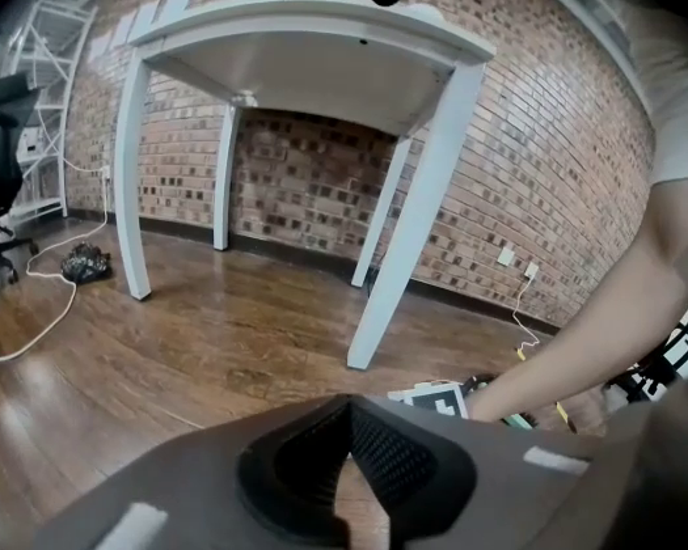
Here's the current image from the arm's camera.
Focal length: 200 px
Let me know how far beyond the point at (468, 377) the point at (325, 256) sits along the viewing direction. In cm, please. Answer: The extra depth of the point at (325, 256) over the point at (468, 377) is 43.9 centimetres.
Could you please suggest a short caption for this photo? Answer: White table by a brick wall
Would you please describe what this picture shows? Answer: A wide-angle view from near the floor shows a white table standing on a brown wood-look floor against a brick-patterned wall, with a person's arm reaching down at the right and a dark gripper in the foreground.
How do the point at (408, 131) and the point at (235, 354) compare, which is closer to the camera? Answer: When the point at (408, 131) and the point at (235, 354) are compared by distance to the camera, the closer is the point at (235, 354).
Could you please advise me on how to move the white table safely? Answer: Clear the cords and items around it first, then lift it from both ends rather than dragging it by its legs.
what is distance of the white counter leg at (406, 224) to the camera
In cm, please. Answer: Relative to the camera, the white counter leg at (406, 224) sits at a depth of 34.4 centimetres.
